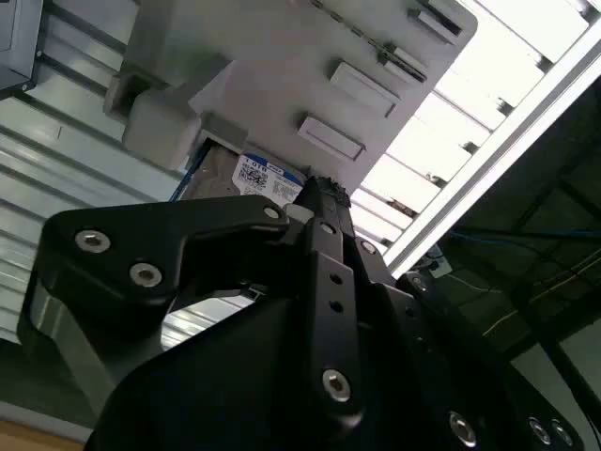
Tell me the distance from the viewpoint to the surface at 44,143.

About 33 cm.

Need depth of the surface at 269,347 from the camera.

About 7 cm.

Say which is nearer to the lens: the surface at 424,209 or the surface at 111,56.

The surface at 111,56.

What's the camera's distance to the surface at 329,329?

About 8 cm.

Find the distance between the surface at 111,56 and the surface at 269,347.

About 30 cm.

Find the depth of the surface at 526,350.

About 160 cm.

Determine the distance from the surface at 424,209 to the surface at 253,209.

About 29 cm.

